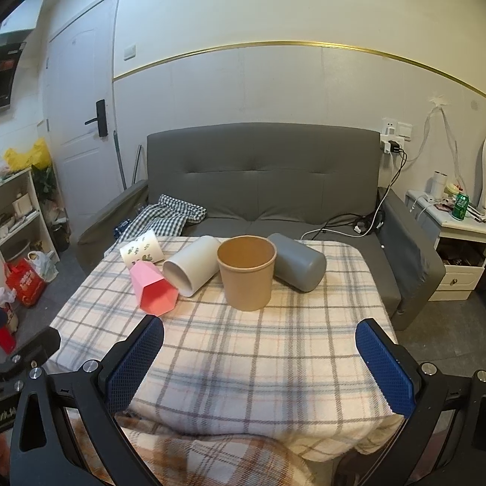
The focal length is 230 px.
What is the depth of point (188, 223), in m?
0.98
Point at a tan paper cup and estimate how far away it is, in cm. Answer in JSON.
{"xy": [245, 258], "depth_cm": 36.4}
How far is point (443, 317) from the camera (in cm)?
83.6
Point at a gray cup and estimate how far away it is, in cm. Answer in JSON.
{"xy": [299, 265], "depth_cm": 34.9}
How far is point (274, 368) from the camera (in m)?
0.26
